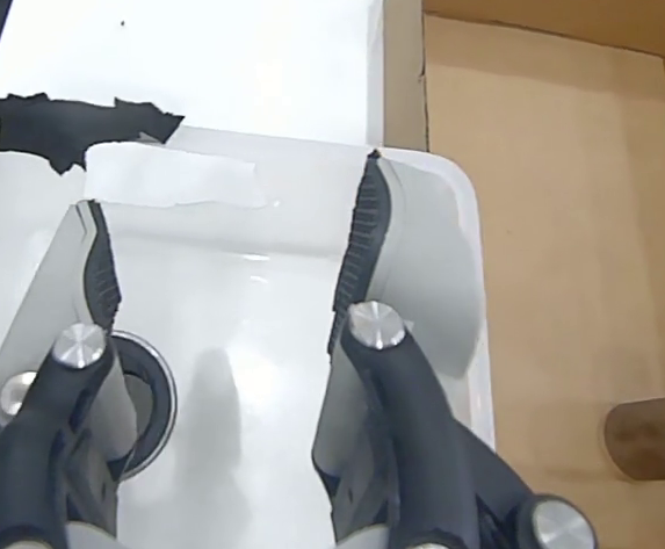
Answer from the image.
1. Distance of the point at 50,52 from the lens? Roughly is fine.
approximately 29 cm
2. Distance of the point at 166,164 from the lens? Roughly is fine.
approximately 21 cm
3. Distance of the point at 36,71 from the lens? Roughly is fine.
approximately 29 cm
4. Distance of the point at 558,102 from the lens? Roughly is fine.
approximately 36 cm
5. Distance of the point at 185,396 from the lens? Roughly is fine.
approximately 27 cm
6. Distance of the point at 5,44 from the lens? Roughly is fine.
approximately 29 cm
